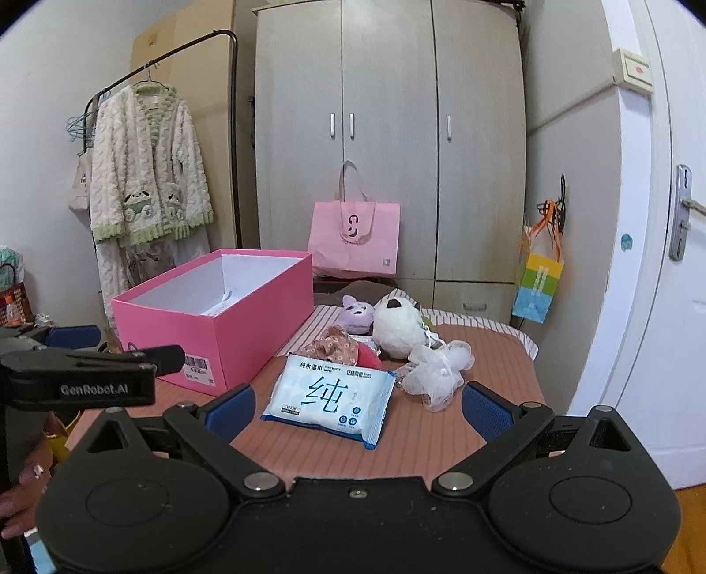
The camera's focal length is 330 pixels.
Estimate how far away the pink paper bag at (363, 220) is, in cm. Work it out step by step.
True span ≈ 30.8 cm
Edge pixels: (313, 216), (399, 224)
Span in pixels = √((399 − 313)² + (224 − 216)²) = 86 px
Depth = focal length × true span ÷ span in pixels = 330 × 30.8 ÷ 86 = 118.2 cm
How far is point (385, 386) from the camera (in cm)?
32.7
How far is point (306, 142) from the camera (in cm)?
109.5
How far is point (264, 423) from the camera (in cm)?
32.7
